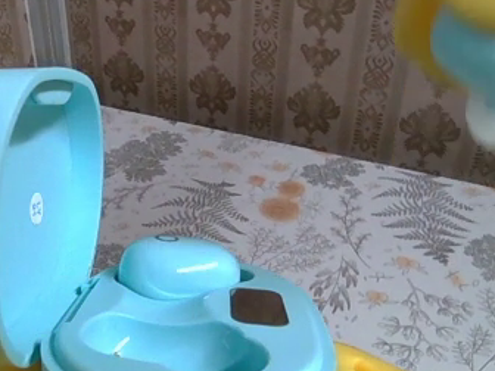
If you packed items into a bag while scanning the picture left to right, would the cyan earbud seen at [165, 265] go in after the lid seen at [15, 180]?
yes
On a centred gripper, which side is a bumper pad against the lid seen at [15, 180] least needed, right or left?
right
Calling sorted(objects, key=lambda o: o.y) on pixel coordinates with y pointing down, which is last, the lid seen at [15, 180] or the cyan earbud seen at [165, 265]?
the cyan earbud
